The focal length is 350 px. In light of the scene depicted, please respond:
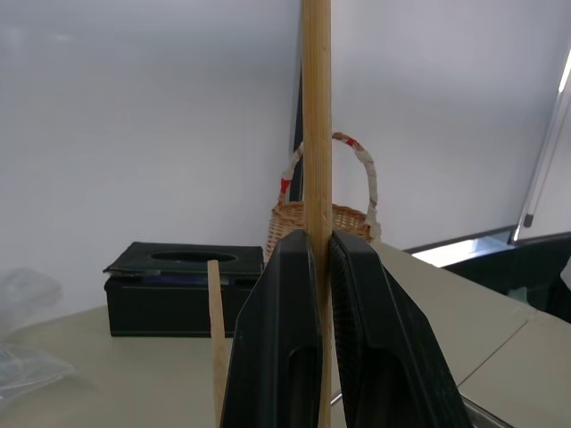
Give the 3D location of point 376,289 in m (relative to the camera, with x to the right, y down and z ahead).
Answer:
(0.017, 0.014, 0.069)

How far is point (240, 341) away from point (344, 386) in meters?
0.024

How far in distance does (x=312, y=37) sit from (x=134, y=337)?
17.72 inches

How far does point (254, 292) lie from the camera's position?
71 mm

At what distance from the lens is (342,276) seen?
0.077 m

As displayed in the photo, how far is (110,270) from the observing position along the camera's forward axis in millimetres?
425

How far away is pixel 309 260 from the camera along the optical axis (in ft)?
0.248

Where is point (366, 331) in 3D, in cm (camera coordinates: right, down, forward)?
(1.4, 2.0, 6.2)

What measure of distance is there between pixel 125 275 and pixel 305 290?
0.416 metres

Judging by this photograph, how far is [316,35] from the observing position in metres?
0.089

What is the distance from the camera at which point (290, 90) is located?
0.797 metres

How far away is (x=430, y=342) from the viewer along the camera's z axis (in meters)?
0.062

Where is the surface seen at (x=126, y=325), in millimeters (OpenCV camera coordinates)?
(-198, 134, 438)

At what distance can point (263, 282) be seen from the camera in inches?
2.87

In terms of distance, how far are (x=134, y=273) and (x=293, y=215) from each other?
1.030ft

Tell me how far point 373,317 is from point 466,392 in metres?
0.430

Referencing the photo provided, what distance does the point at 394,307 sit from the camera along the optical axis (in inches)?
2.60
